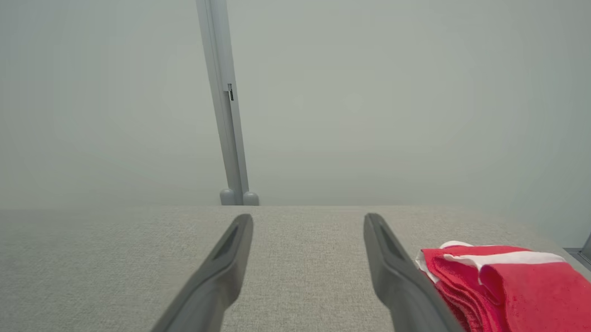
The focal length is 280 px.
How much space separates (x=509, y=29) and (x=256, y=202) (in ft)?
2.187

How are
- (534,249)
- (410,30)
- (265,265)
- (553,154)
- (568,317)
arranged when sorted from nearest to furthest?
(568,317) < (265,265) < (534,249) < (410,30) < (553,154)

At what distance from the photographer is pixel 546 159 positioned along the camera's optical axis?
0.631m

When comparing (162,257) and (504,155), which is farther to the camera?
(504,155)

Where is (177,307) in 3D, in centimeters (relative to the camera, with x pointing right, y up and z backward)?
(-2.9, -3.4, -6.3)

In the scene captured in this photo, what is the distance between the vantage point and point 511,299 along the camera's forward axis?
152 millimetres

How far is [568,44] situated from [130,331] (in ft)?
2.783

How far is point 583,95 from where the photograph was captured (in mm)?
571

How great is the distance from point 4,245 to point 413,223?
52.0 centimetres

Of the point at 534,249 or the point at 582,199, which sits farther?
the point at 582,199

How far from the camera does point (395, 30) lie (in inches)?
22.14

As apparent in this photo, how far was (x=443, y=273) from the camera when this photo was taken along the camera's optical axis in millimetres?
200

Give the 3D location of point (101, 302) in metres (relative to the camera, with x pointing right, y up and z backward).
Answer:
(-0.173, -0.121, -0.233)

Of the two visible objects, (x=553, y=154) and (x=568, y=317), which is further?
(x=553, y=154)

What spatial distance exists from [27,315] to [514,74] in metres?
0.837

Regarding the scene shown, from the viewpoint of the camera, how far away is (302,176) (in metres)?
0.700

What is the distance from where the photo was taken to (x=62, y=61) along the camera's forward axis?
642 millimetres

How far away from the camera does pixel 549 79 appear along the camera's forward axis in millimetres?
567

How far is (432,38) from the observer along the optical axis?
56.2 centimetres

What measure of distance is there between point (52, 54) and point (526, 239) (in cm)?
95.6

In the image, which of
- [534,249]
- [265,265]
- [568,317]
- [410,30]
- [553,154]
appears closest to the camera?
[568,317]

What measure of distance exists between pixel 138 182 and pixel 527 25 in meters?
0.960

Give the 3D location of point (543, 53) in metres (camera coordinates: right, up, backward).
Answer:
(0.505, 0.230, -0.551)
